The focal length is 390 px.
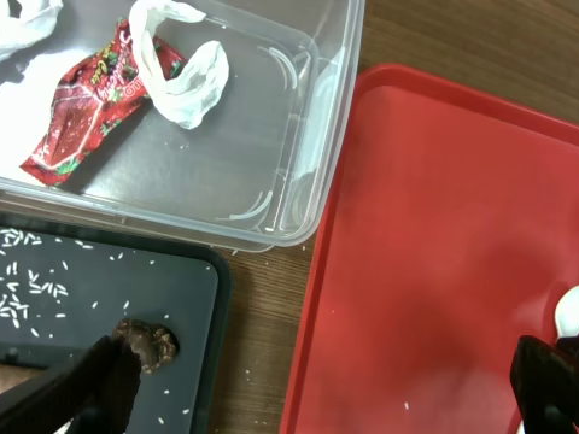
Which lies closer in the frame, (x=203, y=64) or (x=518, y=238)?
(x=203, y=64)

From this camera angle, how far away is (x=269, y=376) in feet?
0.992

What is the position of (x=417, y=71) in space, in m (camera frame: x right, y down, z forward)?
(0.113, -0.128, 0.335)

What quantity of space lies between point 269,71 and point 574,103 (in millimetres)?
318

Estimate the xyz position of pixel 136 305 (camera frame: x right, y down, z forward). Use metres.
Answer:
(-0.109, 0.064, 0.290)

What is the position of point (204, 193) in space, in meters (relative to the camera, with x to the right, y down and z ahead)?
(-0.064, -0.018, 0.305)

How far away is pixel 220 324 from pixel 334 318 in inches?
3.50

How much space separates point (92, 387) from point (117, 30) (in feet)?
0.932

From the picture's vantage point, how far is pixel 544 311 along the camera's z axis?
344mm

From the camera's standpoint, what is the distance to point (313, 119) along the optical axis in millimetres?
286

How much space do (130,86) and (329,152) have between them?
0.534 feet

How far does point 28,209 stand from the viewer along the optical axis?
0.937 ft

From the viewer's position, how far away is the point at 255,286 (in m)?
0.308

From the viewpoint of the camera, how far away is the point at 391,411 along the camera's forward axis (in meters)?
0.311

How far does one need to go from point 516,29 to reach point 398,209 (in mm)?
236

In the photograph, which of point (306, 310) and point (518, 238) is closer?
point (306, 310)

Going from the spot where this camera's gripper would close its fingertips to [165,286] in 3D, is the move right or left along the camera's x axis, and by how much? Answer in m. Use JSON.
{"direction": "left", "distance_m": 0.098}

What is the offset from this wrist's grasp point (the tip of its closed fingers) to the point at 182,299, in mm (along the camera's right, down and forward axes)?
(-86, 27, 201)

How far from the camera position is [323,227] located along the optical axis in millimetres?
313

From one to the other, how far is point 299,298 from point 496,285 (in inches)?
7.14

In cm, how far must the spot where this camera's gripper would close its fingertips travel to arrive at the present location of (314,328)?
22.1

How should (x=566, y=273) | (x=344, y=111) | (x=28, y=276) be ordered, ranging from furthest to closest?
(x=566, y=273)
(x=28, y=276)
(x=344, y=111)

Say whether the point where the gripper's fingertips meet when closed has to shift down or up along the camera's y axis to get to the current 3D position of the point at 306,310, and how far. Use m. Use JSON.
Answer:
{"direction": "down", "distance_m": 0.039}

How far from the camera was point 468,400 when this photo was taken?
32.3 cm

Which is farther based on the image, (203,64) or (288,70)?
(288,70)

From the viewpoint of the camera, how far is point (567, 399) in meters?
0.069

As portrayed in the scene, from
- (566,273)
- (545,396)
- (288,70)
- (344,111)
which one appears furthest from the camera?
(566,273)
